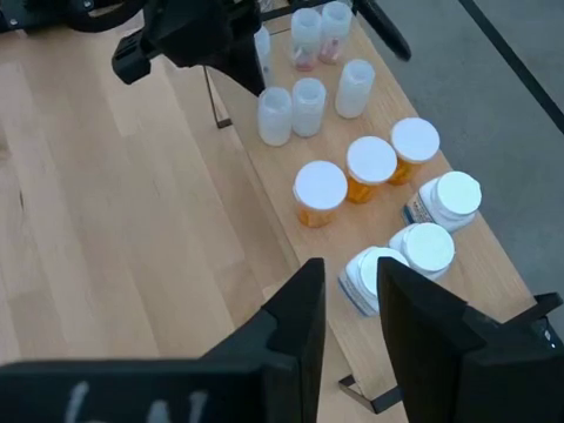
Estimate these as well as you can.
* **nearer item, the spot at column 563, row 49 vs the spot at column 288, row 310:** The spot at column 288, row 310
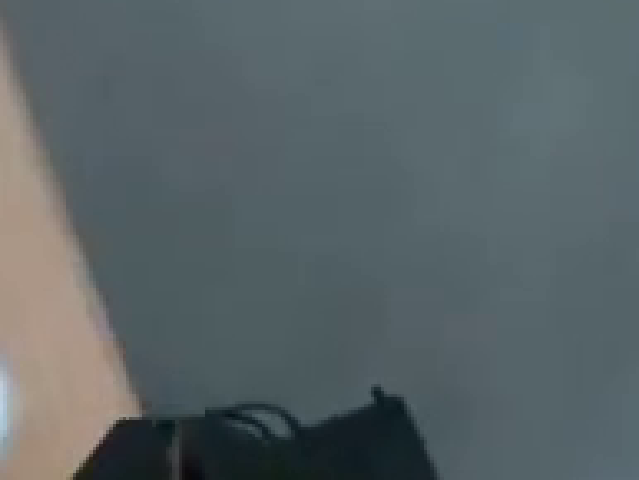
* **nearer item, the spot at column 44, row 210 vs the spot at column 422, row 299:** The spot at column 44, row 210
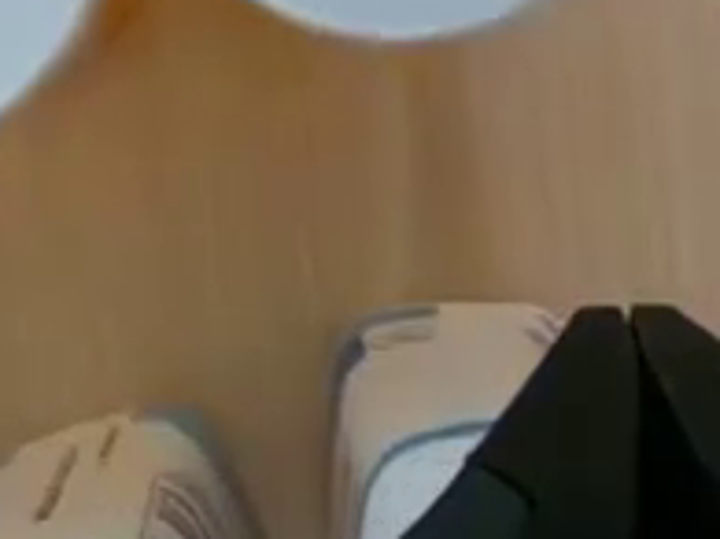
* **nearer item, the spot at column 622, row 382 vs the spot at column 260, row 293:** The spot at column 622, row 382
